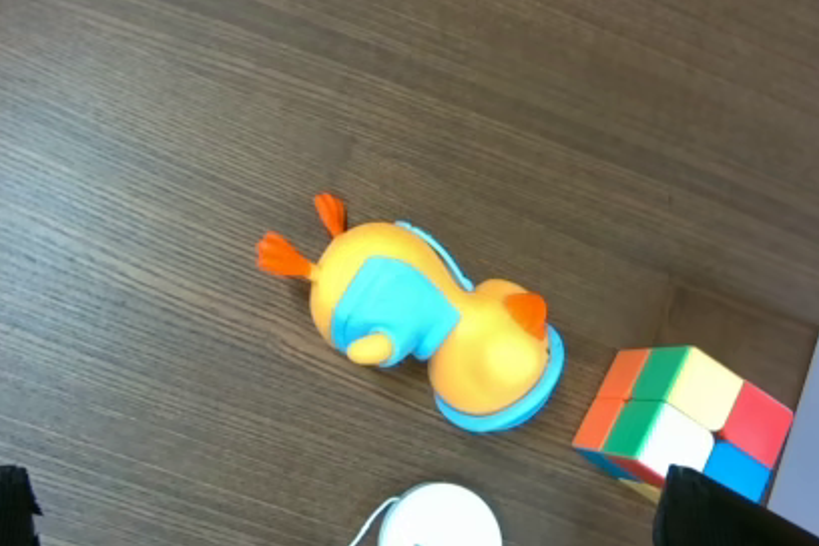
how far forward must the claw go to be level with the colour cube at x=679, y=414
11.9cm
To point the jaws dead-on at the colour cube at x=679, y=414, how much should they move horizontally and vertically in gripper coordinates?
right: 12.2cm; down: 8.0cm
